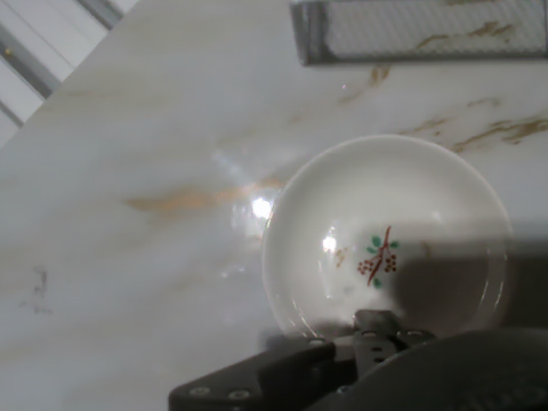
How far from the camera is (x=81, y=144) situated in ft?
0.81

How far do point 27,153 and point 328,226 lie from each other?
0.15 meters

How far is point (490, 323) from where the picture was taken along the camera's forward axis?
0.21 m

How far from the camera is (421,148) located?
0.675 feet

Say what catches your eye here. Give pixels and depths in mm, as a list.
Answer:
- plate (387, 242): 217 mm

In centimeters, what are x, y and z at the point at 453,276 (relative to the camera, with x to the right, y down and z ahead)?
(7.5, 3.0, 21.4)

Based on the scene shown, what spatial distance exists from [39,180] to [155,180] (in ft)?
0.18

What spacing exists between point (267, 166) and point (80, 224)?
9.1 cm

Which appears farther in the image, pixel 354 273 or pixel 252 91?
pixel 252 91

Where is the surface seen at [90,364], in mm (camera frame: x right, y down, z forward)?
(-83, 72, 237)

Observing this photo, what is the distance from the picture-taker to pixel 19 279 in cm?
24.4

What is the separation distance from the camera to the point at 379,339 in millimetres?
133

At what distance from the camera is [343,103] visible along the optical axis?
0.23 meters

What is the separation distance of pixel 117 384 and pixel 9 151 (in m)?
0.12

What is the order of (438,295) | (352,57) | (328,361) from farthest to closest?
(352,57)
(438,295)
(328,361)

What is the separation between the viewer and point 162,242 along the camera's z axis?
0.24 meters

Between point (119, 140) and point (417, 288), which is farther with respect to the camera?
point (119, 140)

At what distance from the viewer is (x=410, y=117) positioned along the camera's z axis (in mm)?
231
